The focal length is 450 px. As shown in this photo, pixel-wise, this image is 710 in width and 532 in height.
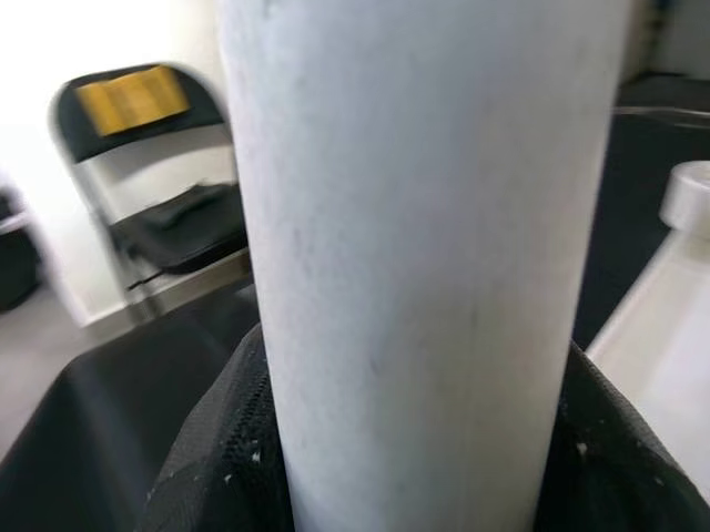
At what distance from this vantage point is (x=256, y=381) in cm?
6.6

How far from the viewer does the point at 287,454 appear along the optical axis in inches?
2.43

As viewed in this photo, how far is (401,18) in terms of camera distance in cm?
4.5

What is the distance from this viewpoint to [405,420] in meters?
0.054

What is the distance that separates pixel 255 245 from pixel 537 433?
0.147 feet

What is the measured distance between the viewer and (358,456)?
56 mm

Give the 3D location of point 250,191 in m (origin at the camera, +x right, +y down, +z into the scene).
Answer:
(-0.014, -0.009, 0.058)

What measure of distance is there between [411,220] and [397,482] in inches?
1.29

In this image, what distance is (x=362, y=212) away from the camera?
5.2 cm

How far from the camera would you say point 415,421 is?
5.4 cm

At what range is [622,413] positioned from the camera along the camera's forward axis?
0.201 ft

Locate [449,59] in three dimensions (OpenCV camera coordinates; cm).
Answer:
(1.0, -2.1, 4.6)

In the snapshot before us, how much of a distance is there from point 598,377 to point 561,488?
0.017 metres

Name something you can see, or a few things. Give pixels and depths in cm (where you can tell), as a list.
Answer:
- leg (422, 245): 5.3 cm
- black folding chair (180, 232)

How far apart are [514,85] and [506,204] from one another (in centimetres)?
1.3
